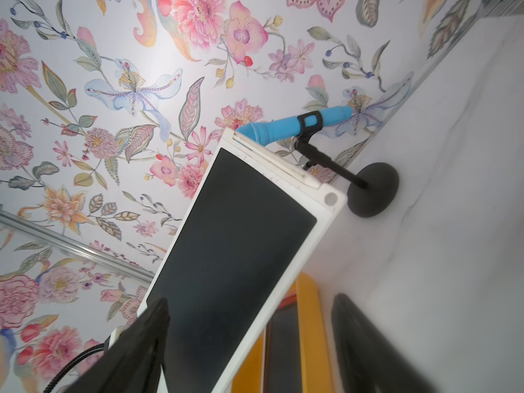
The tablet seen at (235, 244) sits 8.6 centimetres from the gripper's fingertips.
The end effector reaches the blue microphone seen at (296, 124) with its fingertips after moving 8.8 centimetres to the right, 0.8 centimetres up and 34.4 centimetres forward.
